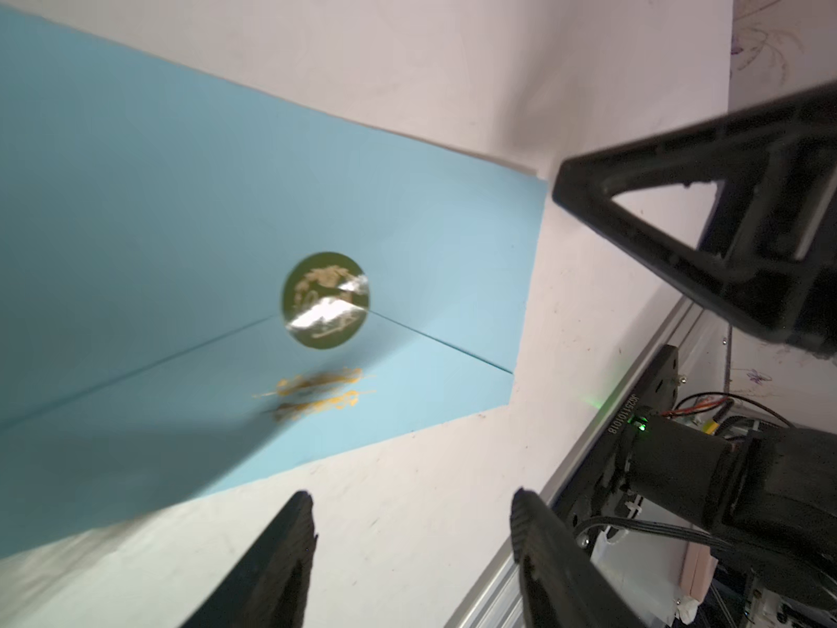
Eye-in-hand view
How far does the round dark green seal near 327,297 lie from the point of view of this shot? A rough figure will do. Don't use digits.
One hundred seventeen millimetres.
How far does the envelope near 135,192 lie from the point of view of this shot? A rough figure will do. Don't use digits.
Eighty-three millimetres.
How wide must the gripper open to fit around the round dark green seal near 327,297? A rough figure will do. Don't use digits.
Twenty-nine millimetres.
